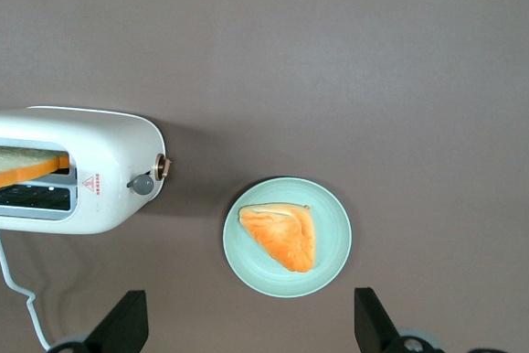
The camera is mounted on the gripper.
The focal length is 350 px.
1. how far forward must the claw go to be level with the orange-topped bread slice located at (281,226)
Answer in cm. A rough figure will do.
approximately 36 centimeters
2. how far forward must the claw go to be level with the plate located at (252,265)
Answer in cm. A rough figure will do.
approximately 40 centimeters
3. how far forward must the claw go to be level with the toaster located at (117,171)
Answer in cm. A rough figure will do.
approximately 24 centimeters
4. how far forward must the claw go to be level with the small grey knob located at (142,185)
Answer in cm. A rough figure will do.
approximately 25 centimeters
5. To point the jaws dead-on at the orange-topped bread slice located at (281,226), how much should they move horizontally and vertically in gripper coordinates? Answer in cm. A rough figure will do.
2 centimeters to the right; 8 centimeters down
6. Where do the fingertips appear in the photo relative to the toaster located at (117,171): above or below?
below
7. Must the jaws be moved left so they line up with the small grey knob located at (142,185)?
yes
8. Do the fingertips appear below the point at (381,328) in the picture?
no
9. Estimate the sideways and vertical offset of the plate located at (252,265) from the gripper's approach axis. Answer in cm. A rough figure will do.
3 centimeters to the left; 16 centimeters down
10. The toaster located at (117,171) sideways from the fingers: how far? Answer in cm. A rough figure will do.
17 centimeters to the left
